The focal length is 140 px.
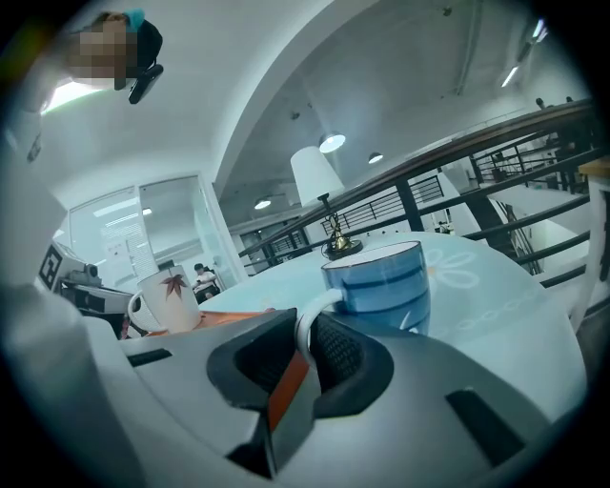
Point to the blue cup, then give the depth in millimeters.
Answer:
[376,281], 84 millimeters

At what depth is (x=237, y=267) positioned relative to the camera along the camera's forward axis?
1902 mm

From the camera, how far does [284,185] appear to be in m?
4.802

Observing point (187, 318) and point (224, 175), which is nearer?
point (187, 318)

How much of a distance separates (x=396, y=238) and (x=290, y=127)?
322.8 centimetres

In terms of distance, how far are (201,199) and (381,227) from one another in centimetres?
239.3

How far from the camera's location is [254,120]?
1162 millimetres

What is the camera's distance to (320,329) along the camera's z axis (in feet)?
0.305

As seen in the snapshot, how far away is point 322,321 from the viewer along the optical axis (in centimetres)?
9.3

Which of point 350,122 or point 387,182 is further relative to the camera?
point 350,122

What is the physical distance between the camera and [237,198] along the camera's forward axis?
4.213 meters

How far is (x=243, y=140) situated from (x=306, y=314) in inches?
74.39

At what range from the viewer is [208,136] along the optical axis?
1794 millimetres

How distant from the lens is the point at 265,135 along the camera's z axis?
98.75 inches

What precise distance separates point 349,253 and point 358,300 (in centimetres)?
35.7

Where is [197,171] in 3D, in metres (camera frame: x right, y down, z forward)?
(-1.614, -1.049, 1.744)

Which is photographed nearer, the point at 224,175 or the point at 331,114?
the point at 224,175

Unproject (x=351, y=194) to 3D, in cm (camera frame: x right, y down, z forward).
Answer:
(24.9, -24.9, 73.9)

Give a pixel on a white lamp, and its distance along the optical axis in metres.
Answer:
(319, 186), 0.417 metres
